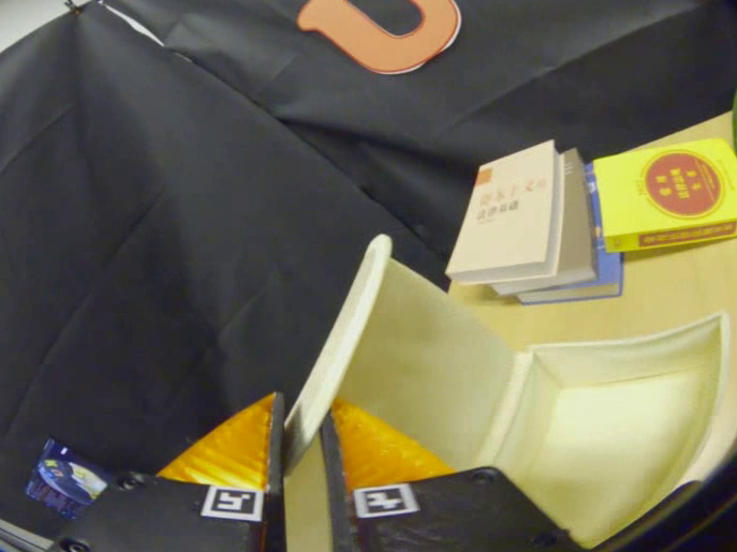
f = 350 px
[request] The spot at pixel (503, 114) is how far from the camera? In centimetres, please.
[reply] about 64.8 cm
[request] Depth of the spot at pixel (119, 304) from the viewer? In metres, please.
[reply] about 0.629 m
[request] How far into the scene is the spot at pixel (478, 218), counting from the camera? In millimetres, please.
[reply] about 569 mm
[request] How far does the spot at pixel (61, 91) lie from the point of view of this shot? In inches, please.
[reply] about 20.4 in
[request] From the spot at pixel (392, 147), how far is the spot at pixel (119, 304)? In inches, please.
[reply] about 31.5 in
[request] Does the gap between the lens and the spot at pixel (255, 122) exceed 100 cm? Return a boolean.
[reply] false
